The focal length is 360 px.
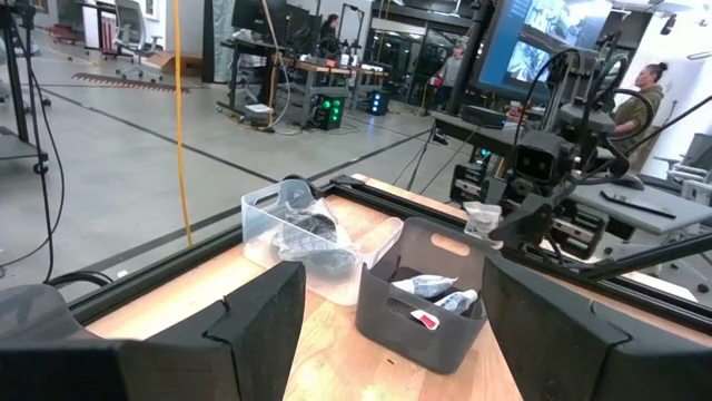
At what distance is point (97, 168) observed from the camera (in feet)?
8.40

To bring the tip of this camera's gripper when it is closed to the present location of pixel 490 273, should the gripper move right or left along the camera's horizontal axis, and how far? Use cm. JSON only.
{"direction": "right", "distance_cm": 2.7}

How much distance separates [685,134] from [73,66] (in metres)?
7.55

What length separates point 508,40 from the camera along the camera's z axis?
109.7cm

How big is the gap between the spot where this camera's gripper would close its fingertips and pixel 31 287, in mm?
291

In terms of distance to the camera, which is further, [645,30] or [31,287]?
[645,30]

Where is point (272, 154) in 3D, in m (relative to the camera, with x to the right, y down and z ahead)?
(-0.851, -0.497, 3.530)

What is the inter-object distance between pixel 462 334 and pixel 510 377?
104 mm

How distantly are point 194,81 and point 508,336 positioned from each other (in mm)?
6206

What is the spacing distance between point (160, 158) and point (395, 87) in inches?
130.77

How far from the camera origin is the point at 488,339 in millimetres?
452

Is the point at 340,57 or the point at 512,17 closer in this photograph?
the point at 512,17

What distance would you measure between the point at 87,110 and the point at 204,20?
2.07 m

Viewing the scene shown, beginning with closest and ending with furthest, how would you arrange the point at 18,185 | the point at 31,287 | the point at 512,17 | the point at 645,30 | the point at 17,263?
the point at 31,287 < the point at 512,17 < the point at 17,263 < the point at 18,185 < the point at 645,30

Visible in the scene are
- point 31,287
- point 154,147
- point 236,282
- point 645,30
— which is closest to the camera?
point 31,287

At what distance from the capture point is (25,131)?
8.479 feet

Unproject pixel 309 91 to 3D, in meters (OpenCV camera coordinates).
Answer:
(-0.560, -1.291, 4.111)

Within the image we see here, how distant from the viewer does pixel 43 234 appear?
179.6 centimetres

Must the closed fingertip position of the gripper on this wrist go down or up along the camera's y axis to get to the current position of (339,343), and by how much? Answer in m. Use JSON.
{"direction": "down", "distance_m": 0.132}

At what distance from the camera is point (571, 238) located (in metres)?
0.40

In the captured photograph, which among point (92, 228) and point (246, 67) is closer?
point (92, 228)

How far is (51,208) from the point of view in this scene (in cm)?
200.2

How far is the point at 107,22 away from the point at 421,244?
611.8 centimetres

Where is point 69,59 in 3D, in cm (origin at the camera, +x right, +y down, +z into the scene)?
(-408.6, -205.3, 503.0)

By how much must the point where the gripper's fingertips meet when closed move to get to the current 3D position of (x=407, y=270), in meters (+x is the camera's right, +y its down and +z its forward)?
(0.065, 0.081, 0.445)

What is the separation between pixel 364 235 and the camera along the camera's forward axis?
0.63 meters

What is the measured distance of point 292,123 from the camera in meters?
4.63
